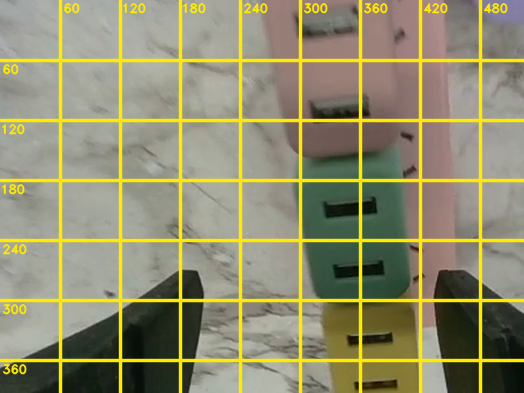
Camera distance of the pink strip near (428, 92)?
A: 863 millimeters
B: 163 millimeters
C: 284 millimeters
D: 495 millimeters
B: 163 millimeters
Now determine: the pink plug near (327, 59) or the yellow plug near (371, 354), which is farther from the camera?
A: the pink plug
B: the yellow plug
B: the yellow plug
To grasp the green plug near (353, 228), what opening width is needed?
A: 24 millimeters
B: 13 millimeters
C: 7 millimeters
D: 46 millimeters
A: 24 millimeters
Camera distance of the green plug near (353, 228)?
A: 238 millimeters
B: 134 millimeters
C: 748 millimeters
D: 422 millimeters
B: 134 millimeters
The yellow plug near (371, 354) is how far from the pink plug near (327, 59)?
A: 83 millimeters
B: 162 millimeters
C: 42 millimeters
A: 83 millimeters
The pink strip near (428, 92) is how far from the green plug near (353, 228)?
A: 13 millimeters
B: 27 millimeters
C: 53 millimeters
C: 53 millimeters
